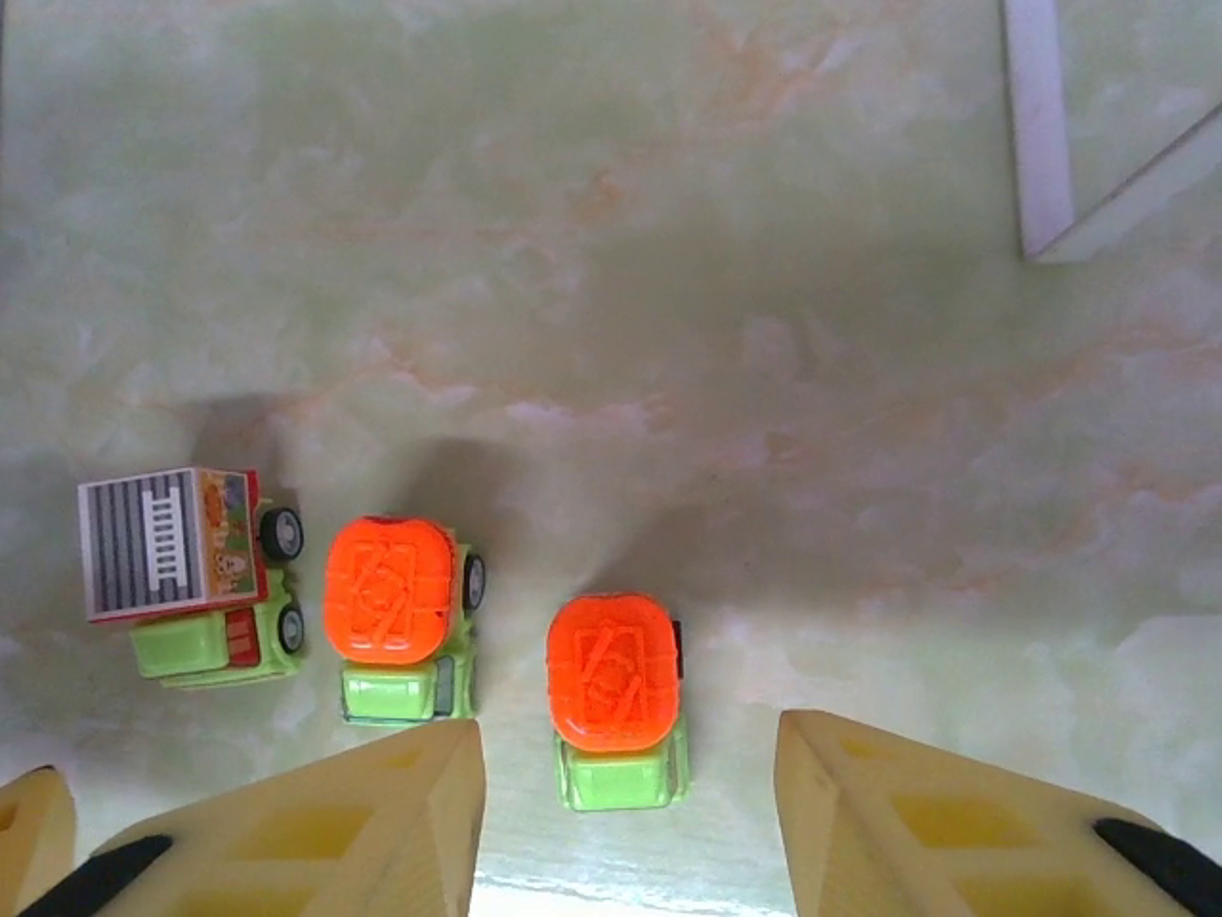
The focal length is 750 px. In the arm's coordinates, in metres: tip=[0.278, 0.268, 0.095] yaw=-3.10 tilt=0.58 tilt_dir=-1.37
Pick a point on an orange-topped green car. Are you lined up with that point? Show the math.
Orange-topped green car: pixel (405, 587)
Where the gripper would land: (656, 687)
Offset right in the picture ≈ -0.049 m
Offset up in the picture ≈ 0.020 m
Picture right, in the arm's axes = (cos(yaw), sin(yaw)) = (cos(-3.10), sin(-3.10)) = (-0.999, -0.042)
Picture up, in the arm's axes = (-sin(yaw), cos(yaw)) = (0.042, -0.999)
Move = offset right * picture right + offset up * picture up = -0.049 * (-0.999, -0.042) + 0.020 * (0.042, -0.999) = (0.050, -0.018) m
New position = tip + move = (0.278, 0.268) + (0.050, -0.018) = (0.328, 0.250) m
Length of the move = sqrt(0.050^2 + (-0.018)^2) = 0.053 m
Lined up (within 0.02 m)? 0.053 >= 0.02, so no
